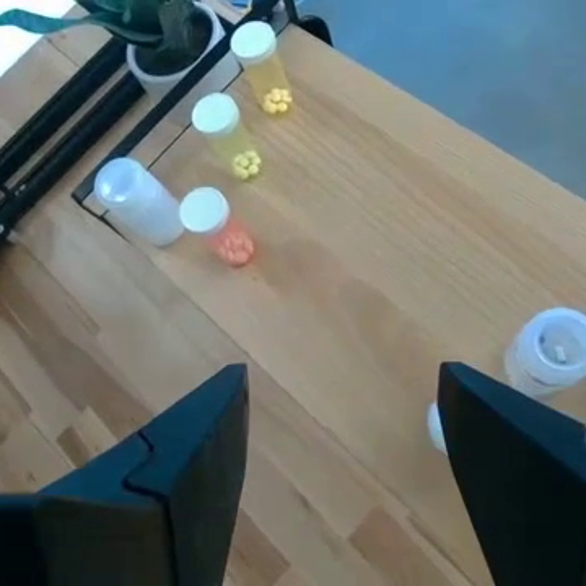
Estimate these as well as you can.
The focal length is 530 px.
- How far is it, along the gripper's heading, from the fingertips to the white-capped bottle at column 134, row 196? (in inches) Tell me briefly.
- Around 8.1 in to go.
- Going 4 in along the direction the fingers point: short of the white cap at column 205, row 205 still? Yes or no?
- Yes.
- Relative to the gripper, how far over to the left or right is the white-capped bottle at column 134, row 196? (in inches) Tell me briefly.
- 4.2 in to the left or so.
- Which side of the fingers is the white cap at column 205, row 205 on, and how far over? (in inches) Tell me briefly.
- Just about 2.5 in to the left.
